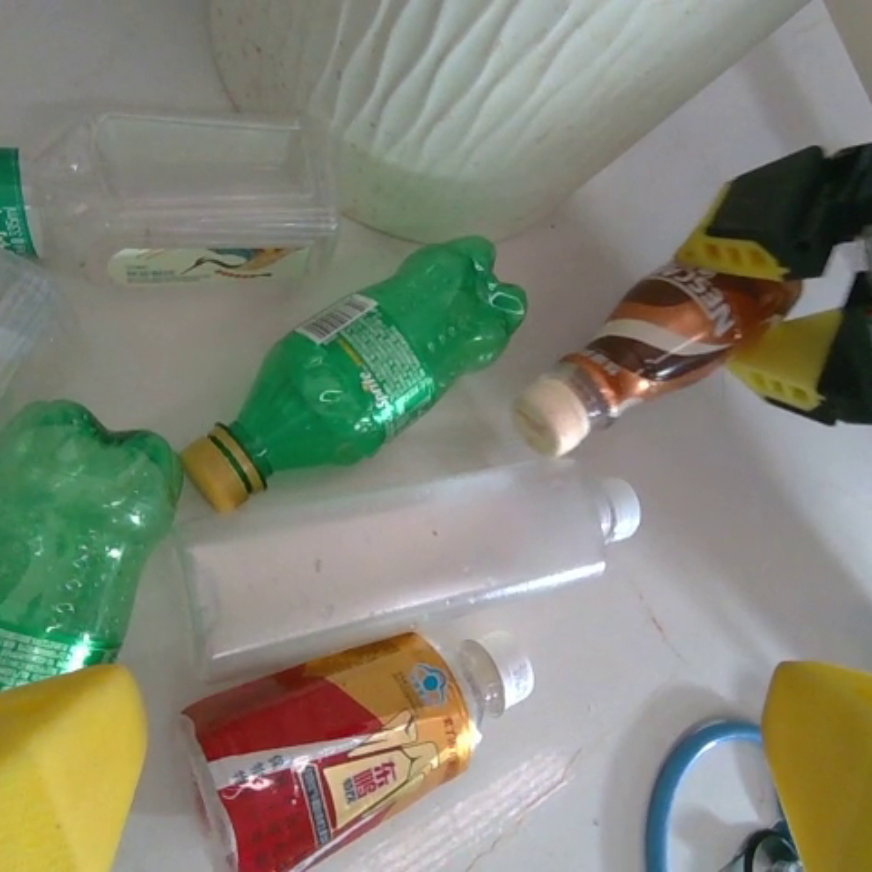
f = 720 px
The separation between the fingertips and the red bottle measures 15.9 cm.
